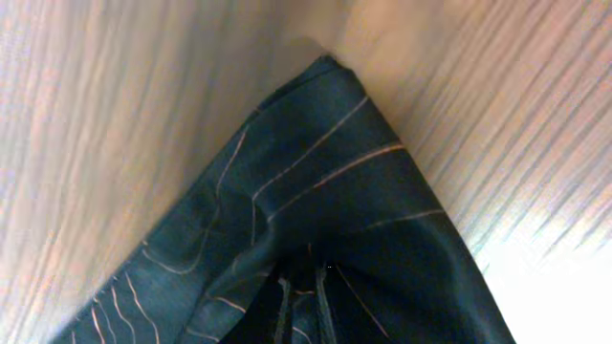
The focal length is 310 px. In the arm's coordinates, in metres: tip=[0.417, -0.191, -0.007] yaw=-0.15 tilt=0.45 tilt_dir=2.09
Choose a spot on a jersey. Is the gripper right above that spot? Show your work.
Jersey: pixel (324, 191)
Spot straight below the gripper: (303, 283)
Error right in the image ≈ 0.006 m
Error up in the image ≈ 0.028 m
Image right, in the arm's axes = (cos(yaw), sin(yaw)) = (cos(-0.15), sin(-0.15)) = (0.989, -0.149)
Image up, in the arm's axes = (-sin(yaw), cos(yaw)) = (0.149, 0.989)
Move = error right × image right + error up × image up = 0.006 × (0.989, -0.149) + 0.028 × (0.149, 0.989) = (0.010, 0.027) m
New position = tip + move = (0.417, -0.191) + (0.010, 0.027) = (0.427, -0.164) m
Distance to move = √(0.010² + 0.027²) = 0.029 m
Lined up (within 0.02 m)? 0.029 ≥ 0.02, so no
